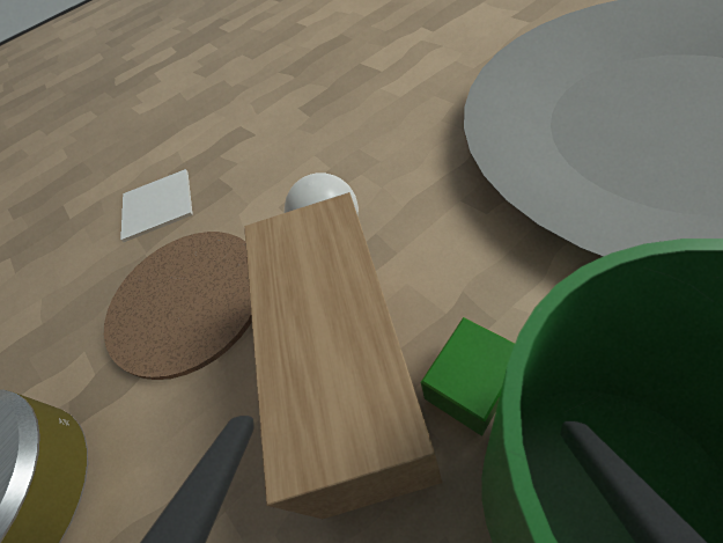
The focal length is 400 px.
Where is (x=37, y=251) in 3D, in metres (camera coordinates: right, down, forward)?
(-0.224, -0.014, 0.279)

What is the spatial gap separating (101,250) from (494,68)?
11.22 inches

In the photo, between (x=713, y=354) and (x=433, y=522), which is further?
(x=433, y=522)

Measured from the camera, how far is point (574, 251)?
195 mm

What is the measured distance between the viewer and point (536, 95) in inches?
9.99

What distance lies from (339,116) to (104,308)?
20.1cm

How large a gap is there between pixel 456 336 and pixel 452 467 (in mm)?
49

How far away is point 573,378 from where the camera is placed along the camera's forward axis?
0.14m

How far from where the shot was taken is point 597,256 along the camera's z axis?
0.19 m

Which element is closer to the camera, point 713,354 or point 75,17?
point 713,354

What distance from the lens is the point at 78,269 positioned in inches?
10.26

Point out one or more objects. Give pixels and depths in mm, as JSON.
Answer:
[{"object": "block", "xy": [469, 375], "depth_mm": 149}, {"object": "tile", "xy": [155, 205], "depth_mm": 277}, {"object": "coaster", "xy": [181, 307], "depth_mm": 220}, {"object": "plate", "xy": [613, 122], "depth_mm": 233}]

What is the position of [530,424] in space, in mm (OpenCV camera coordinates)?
(64, 58, 152)

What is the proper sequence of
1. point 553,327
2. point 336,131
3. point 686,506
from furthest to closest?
1. point 336,131
2. point 686,506
3. point 553,327

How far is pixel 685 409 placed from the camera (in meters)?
0.13

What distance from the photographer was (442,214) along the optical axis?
0.23 meters

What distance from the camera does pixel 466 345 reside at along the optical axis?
0.16m

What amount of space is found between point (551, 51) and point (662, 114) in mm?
83
